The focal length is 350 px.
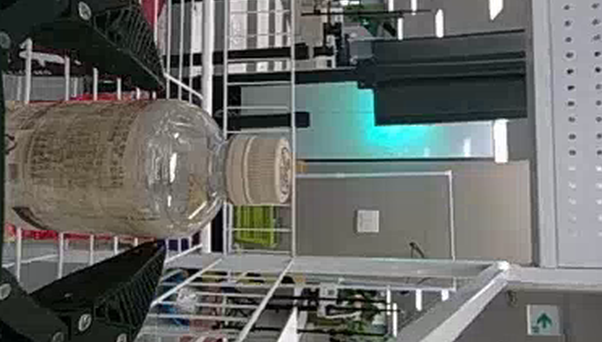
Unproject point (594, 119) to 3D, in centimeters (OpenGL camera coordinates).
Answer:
(28.7, 5.1, -34.1)

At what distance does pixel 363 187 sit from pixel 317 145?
0.376 m

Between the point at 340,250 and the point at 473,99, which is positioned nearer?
the point at 473,99

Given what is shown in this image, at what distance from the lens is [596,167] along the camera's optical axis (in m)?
0.341

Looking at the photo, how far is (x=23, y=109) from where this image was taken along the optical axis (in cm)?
15.6

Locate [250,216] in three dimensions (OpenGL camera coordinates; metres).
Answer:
(-0.253, -0.223, -1.746)

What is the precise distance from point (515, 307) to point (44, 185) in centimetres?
332.4

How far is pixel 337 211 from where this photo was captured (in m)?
2.031

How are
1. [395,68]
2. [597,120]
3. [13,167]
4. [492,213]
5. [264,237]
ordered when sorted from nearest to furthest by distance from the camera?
1. [13,167]
2. [597,120]
3. [395,68]
4. [264,237]
5. [492,213]

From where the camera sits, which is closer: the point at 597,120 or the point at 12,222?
the point at 12,222

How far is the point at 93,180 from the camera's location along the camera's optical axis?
13.5 centimetres

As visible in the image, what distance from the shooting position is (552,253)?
1.125ft

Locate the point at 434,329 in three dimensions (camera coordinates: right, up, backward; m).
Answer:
(0.072, -0.086, -0.191)

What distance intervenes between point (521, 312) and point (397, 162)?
69.00 inches

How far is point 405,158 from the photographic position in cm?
205.2

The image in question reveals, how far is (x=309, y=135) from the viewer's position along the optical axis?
214.9 centimetres

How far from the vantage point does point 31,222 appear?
0.508 feet

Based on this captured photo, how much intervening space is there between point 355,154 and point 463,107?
854 mm

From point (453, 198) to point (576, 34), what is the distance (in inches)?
68.40

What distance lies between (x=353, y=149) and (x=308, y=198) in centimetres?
39.5

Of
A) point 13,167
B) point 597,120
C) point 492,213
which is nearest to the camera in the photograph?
point 13,167

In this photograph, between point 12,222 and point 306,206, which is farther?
point 306,206

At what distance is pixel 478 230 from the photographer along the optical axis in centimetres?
193.8
